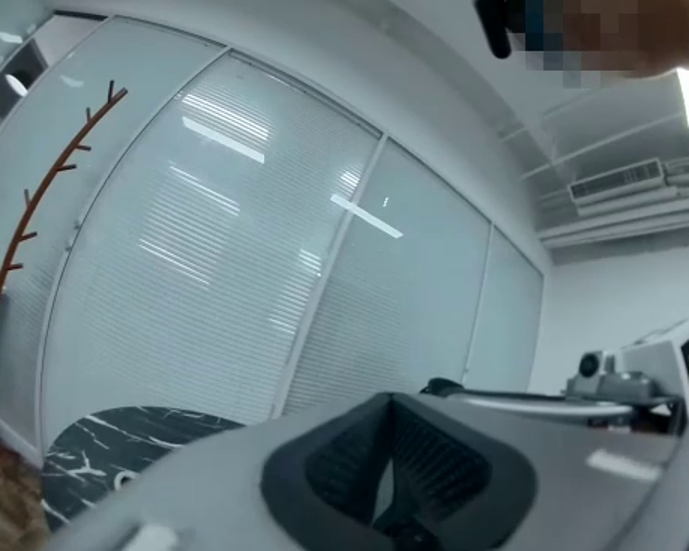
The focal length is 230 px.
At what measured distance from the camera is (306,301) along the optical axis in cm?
108.3

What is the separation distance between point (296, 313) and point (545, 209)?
3.216m

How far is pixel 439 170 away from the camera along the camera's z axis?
5.019 ft

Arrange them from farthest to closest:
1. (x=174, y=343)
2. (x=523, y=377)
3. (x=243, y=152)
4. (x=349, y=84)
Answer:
(x=523, y=377) > (x=349, y=84) > (x=243, y=152) > (x=174, y=343)

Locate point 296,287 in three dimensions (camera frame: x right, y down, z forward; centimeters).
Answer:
(-22.8, 5.6, 107.5)

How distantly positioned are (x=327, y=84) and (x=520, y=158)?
2317 millimetres

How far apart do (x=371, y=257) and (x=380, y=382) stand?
0.697 m

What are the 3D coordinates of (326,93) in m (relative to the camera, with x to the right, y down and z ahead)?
(-0.144, -1.156, 1.243)

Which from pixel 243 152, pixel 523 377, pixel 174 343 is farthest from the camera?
pixel 523 377

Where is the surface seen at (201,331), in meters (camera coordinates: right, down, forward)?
(-0.619, 0.231, 0.898)

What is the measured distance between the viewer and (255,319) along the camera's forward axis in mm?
990

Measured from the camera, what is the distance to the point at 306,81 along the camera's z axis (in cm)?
120.8

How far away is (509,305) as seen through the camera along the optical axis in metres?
1.731

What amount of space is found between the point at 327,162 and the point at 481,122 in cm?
196.5

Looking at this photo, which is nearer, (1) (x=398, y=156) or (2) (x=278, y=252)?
(2) (x=278, y=252)

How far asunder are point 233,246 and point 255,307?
0.289m

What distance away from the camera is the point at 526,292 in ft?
6.181

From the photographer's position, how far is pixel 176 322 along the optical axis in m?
0.863

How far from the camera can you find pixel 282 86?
117.5 centimetres

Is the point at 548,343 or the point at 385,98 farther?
the point at 548,343

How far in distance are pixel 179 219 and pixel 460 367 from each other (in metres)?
1.876

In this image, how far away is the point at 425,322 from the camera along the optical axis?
4.371ft
